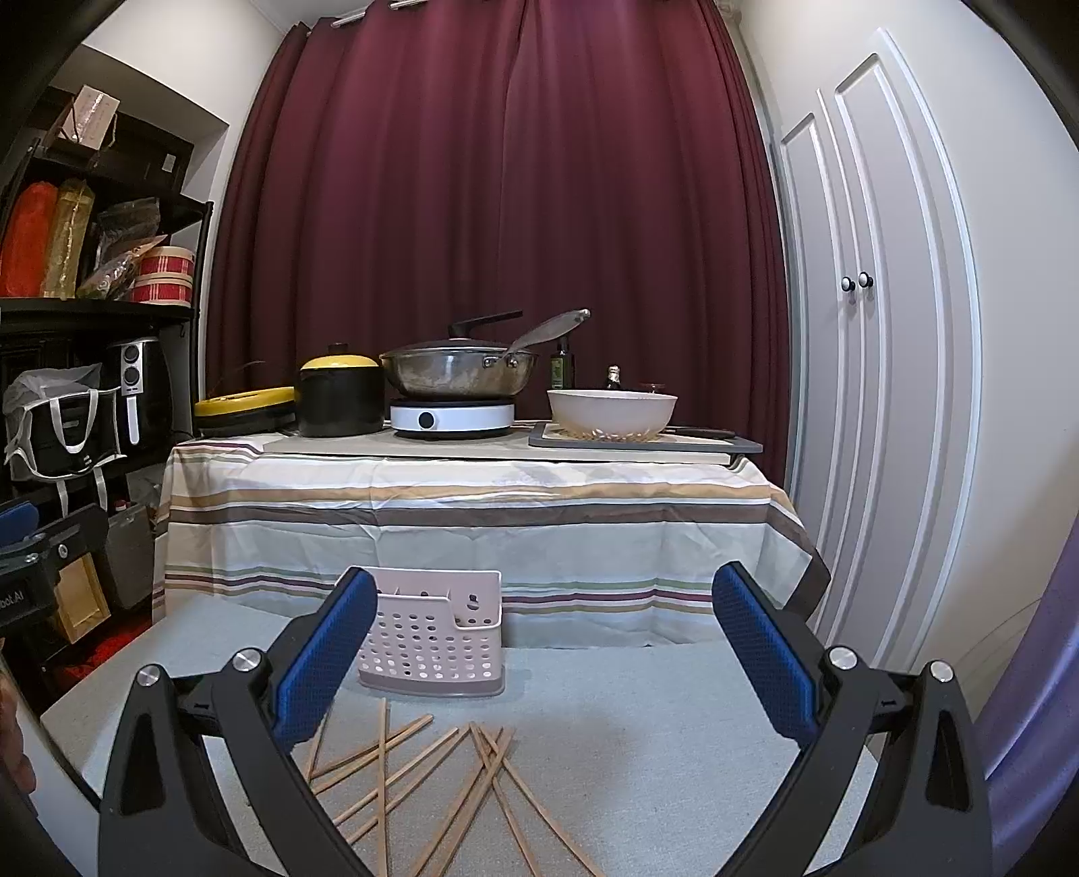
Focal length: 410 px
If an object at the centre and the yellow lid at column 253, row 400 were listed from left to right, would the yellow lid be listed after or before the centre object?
before
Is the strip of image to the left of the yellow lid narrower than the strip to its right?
yes
